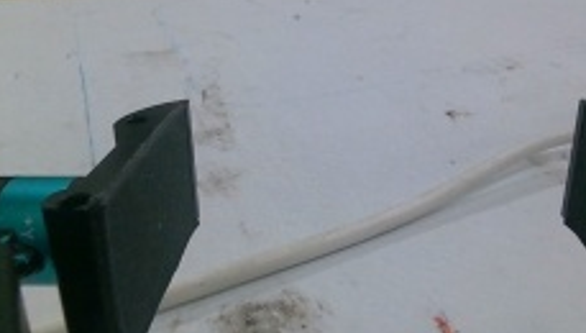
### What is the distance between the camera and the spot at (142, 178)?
83 mm

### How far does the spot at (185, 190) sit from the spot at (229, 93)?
199 mm

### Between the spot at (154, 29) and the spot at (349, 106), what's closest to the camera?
the spot at (349, 106)

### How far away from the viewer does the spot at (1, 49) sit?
337 mm

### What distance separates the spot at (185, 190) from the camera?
104 mm

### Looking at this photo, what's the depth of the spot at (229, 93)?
297 mm

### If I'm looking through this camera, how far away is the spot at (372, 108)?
285 mm

